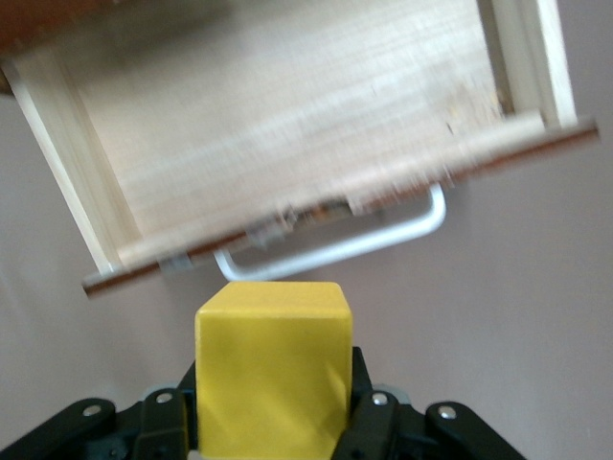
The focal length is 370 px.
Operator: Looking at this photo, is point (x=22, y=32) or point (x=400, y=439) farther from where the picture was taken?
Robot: Point (x=22, y=32).
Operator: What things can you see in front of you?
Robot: An open drawer with a handle, a yellow block, and black gripper fingers
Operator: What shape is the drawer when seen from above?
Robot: Rectangular
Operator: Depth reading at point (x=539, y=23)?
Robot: 8.5 inches.
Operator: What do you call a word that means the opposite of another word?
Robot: An antonym
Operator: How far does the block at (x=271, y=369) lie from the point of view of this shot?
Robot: 4.5 inches.
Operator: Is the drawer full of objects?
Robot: No, it looks empty.
